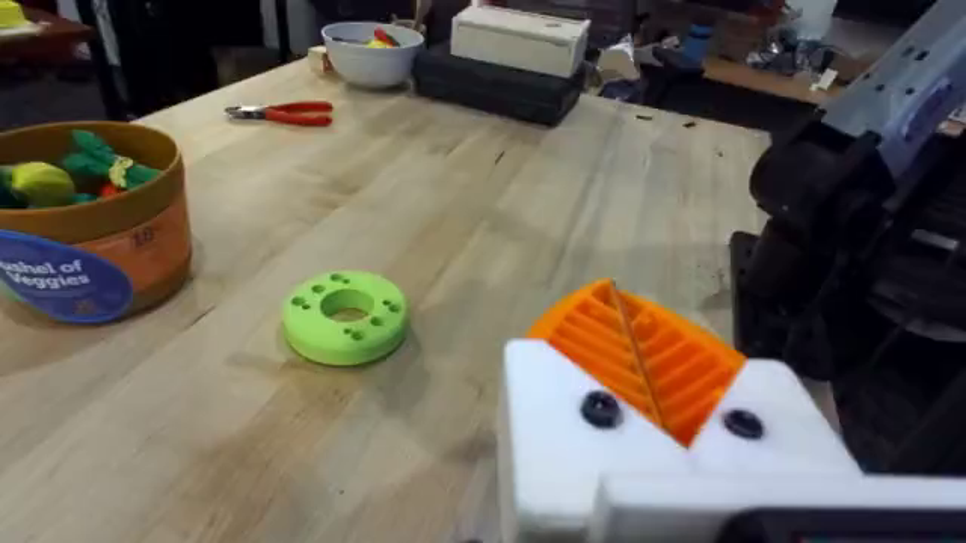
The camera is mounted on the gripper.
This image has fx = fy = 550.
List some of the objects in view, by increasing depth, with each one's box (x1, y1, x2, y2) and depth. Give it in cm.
yellow toy vegetable: [11, 161, 75, 208], 35.1 cm
orange toy vegetable bucket: [0, 122, 192, 323], 35.7 cm
green toy vegetable: [62, 130, 160, 190], 40.0 cm
green round disc: [282, 272, 408, 365], 41.0 cm
red-handled pliers: [225, 101, 334, 127], 71.7 cm
white box: [451, 6, 590, 78], 78.1 cm
black case: [414, 44, 584, 127], 78.1 cm
white bowl: [321, 23, 424, 87], 80.0 cm
blue bottle: [684, 24, 712, 62], 163.0 cm

